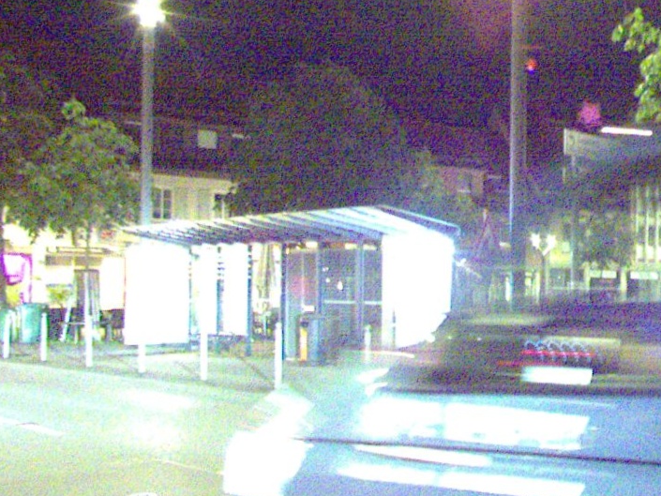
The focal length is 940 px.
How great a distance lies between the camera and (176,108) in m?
44.9

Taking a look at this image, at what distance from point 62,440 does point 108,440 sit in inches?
16.4

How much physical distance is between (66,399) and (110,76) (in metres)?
34.0

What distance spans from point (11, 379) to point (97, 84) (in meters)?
29.2

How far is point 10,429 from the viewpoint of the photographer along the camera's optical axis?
1060cm

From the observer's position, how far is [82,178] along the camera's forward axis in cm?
2551

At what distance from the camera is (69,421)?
1133 centimetres

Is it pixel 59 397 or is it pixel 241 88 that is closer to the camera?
pixel 59 397

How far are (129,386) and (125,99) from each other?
30.4m

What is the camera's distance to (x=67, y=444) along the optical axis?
9403mm

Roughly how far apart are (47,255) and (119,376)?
82.0 ft

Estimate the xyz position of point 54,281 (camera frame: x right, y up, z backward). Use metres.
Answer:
(-10.73, -1.38, -40.91)

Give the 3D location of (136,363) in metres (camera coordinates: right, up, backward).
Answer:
(-3.68, -2.24, -19.63)

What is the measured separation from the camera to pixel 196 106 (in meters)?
46.0

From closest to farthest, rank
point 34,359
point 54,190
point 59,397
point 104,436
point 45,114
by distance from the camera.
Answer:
1. point 104,436
2. point 59,397
3. point 34,359
4. point 54,190
5. point 45,114

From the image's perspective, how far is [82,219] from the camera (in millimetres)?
24957

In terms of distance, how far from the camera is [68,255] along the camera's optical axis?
40728mm

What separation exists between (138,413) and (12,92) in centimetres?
2044

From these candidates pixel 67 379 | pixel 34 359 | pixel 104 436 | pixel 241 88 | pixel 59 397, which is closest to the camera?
pixel 104 436

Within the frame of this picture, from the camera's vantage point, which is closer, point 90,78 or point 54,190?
point 54,190

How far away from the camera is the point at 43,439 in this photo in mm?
9848

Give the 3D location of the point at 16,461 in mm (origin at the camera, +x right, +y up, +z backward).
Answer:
(-2574, -1766, -8589)
